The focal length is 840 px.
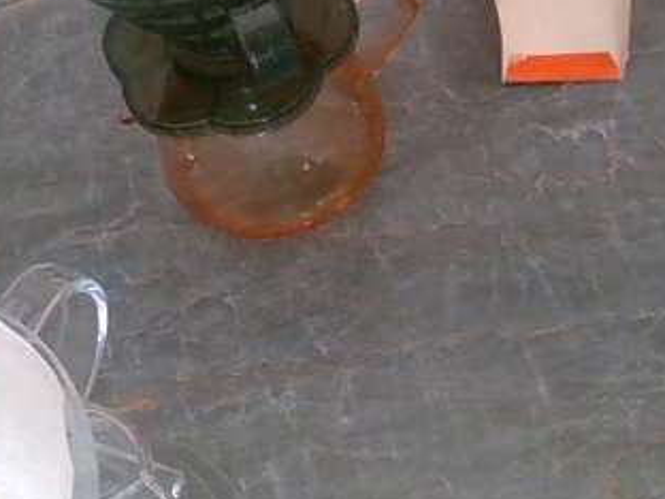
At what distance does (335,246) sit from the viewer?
1.218ft

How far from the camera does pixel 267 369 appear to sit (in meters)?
0.351

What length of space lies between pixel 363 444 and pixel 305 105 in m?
0.135

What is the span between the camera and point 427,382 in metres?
0.339

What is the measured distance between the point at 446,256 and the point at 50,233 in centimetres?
18.9

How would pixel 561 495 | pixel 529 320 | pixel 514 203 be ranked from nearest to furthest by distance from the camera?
pixel 561 495, pixel 529 320, pixel 514 203

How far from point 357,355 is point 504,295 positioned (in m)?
0.066

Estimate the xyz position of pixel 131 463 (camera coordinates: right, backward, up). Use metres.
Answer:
(-0.081, -0.330, -0.086)

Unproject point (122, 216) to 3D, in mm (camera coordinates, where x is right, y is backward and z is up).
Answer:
(-100, -394, 16)

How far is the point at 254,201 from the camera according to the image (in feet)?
1.225

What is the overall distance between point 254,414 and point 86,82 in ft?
0.675

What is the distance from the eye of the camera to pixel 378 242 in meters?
0.369

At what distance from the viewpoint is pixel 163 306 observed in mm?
370

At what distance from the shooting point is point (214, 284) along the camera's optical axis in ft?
1.219

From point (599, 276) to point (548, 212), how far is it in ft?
0.117

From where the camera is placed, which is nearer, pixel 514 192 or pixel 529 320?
pixel 529 320

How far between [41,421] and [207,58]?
167mm

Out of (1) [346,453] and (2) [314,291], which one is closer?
(1) [346,453]

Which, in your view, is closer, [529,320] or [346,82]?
[529,320]

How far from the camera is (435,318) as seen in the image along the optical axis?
35.0 centimetres

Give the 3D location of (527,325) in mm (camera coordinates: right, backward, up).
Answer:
(79, -344, -31)

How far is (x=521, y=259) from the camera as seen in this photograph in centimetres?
35.6

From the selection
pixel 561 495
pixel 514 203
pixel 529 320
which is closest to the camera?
pixel 561 495
